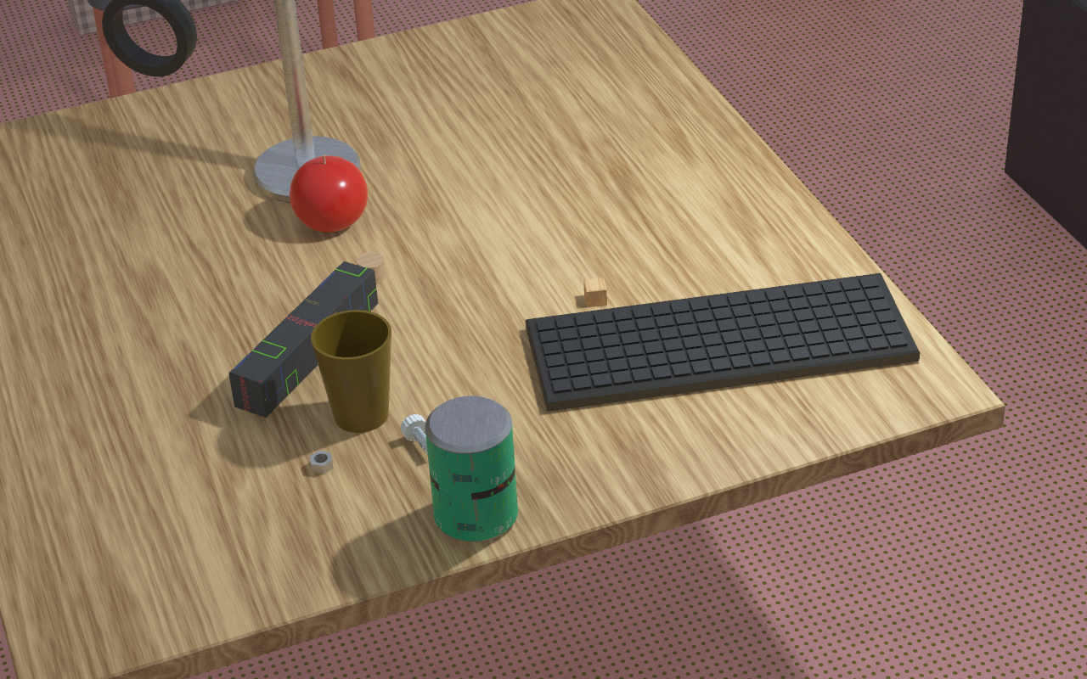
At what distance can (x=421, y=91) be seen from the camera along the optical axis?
2410 millimetres

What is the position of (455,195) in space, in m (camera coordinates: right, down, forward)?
(-0.094, -0.154, 2.237)

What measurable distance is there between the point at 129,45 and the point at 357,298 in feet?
1.471

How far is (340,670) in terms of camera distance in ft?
8.602

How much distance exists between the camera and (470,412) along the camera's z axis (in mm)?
1778

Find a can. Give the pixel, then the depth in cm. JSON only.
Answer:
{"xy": [472, 468], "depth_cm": 175.4}

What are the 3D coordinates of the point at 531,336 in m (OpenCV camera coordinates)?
(-0.012, -0.003, 2.015)

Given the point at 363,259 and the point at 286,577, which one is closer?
the point at 286,577

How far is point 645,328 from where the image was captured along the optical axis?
6.602 ft

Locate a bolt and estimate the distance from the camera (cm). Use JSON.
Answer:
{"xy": [415, 430], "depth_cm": 190.8}

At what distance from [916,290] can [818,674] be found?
32.13 inches

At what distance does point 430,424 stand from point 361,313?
0.640 feet

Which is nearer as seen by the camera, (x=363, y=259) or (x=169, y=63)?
(x=363, y=259)

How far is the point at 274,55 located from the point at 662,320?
1.985m

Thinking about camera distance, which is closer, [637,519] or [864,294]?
[637,519]

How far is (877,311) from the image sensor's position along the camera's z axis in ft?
6.617

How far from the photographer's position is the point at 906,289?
319.6cm

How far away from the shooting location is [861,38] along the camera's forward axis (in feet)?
12.466

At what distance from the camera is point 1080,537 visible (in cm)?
275.3
